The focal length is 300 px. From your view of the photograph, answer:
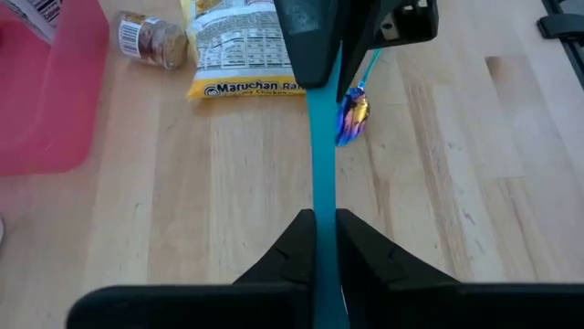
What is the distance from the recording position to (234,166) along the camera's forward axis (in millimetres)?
257

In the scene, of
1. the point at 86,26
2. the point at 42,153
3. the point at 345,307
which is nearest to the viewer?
the point at 345,307

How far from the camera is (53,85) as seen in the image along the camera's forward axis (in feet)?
0.684

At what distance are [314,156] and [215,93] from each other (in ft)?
0.599

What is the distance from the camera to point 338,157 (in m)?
0.263

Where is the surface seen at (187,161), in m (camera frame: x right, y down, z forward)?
(-0.093, -0.005, 0.257)

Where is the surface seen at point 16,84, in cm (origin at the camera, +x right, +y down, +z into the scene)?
(-26.1, -7.8, 27.6)

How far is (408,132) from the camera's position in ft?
0.899

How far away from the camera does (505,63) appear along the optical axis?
0.305 m

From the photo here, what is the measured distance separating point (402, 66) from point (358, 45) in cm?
20.7

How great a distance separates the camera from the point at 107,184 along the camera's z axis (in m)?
0.248

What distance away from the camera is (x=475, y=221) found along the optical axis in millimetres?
247

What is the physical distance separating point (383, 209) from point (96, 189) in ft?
0.794

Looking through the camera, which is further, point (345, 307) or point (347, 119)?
point (347, 119)

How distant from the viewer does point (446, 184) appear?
258 millimetres

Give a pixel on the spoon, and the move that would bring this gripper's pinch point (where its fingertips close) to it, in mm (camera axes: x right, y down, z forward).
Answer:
[321, 197], offset (-1, -8, -6)

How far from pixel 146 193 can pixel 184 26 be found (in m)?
0.179

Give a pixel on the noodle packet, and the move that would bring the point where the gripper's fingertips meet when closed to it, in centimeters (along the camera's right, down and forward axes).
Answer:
[239,50], offset (-5.6, -11.7, 13.8)

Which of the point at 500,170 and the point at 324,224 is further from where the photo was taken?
the point at 500,170
